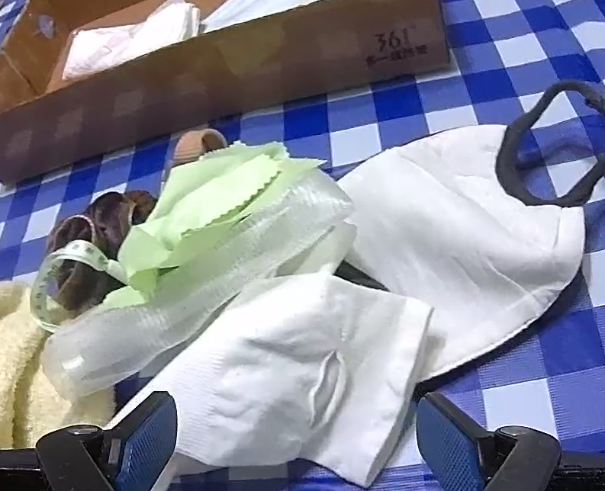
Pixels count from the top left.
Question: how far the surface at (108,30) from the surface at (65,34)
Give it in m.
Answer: About 0.097 metres apart.

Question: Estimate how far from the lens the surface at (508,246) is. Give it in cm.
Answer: 21.9 centimetres, roughly.

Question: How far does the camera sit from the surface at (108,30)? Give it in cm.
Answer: The camera is 43.8 centimetres from the surface at (108,30).

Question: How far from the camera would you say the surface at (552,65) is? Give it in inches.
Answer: It's 12.0 inches away.

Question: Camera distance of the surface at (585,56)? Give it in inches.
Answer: Its depth is about 11.9 inches.

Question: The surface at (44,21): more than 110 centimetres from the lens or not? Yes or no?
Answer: no

